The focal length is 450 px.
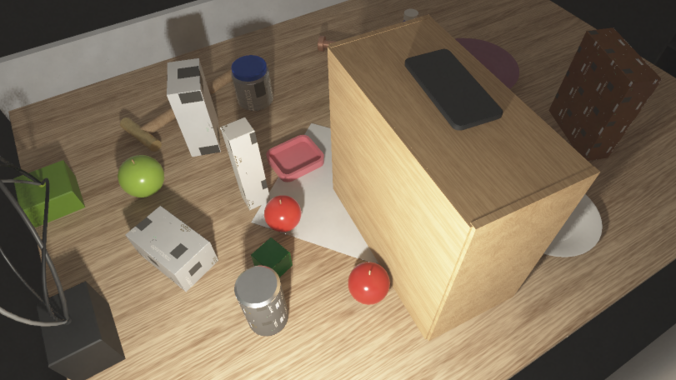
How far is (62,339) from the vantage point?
639 mm

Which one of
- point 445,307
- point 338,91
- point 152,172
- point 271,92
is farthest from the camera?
point 271,92

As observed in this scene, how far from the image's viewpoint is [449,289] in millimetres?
567

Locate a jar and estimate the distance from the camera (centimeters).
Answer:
(252,82), 98.1 centimeters

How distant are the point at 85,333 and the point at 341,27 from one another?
961 mm

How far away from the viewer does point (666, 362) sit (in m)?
0.735

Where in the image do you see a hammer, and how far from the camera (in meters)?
[165,117], 1.007 meters

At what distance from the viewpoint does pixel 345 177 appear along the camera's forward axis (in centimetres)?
79.6

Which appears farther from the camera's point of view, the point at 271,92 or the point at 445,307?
the point at 271,92

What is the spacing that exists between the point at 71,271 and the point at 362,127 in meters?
0.579

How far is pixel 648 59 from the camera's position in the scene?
220.7 centimetres

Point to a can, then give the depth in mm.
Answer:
[262, 300], 634 mm

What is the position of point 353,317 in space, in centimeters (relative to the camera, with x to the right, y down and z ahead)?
(2.6, 21.0, 74.2)

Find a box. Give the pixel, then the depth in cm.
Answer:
(172,247), 75.3 cm

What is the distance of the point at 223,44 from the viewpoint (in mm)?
1206

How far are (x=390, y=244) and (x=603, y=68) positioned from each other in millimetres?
537

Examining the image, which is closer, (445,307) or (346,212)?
(445,307)

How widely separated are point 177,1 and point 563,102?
230.2cm

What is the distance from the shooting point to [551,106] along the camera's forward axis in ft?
3.352

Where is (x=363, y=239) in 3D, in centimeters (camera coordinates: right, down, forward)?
(4.8, 9.1, 83.2)

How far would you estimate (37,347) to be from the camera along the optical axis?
1394 mm
